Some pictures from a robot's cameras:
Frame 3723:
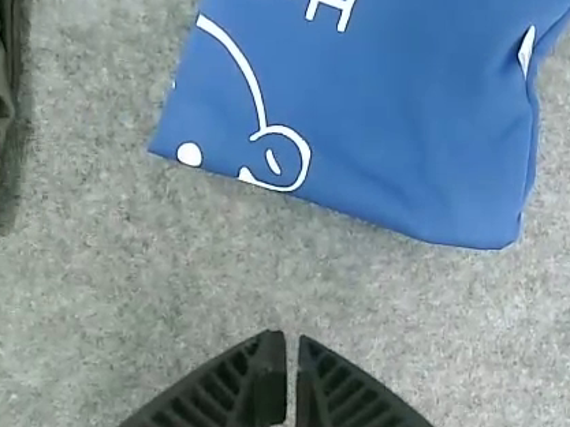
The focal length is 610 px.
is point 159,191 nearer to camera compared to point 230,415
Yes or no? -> No
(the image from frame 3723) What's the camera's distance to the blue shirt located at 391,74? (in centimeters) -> It's 24.7 cm away.
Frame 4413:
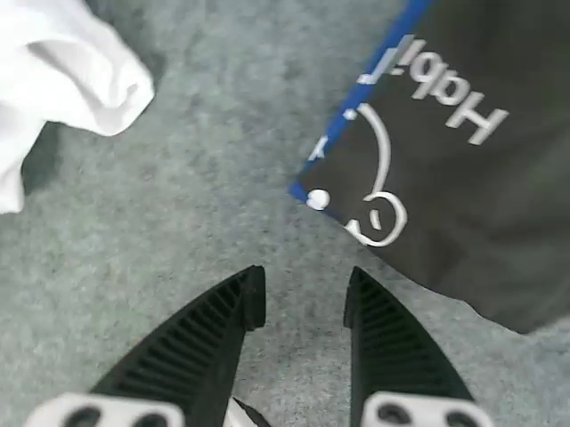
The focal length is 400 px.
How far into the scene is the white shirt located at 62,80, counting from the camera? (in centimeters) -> That's 17.5 cm.
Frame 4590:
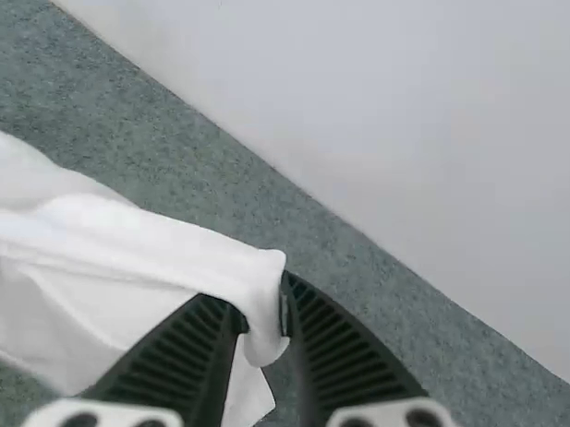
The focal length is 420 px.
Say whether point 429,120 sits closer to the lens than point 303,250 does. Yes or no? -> Yes
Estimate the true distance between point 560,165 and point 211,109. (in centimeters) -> About 36.6 cm.
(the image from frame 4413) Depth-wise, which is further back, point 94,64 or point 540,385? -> It's point 540,385.
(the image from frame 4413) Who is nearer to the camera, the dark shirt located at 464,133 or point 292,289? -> the dark shirt located at 464,133
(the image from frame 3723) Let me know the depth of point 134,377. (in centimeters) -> Depth: 26.4 cm.
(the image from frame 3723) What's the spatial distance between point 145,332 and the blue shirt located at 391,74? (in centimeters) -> Just about 14.8 cm.
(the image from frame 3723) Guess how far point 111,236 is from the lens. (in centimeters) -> Point 111,236 sits about 26.0 cm away.
